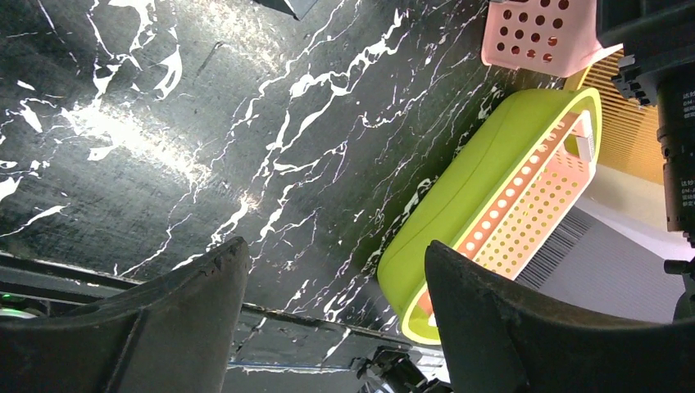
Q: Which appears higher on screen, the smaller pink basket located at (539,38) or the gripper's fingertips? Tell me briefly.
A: In the frame, the smaller pink basket located at (539,38) appears higher than the gripper's fingertips.
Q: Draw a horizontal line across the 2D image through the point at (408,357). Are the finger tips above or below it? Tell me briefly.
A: In the 2D image, the finger tips are above the point at (408,357).
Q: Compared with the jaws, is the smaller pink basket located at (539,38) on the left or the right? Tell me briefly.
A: That's right.
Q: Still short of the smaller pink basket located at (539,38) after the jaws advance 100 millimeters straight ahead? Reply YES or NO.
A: YES.
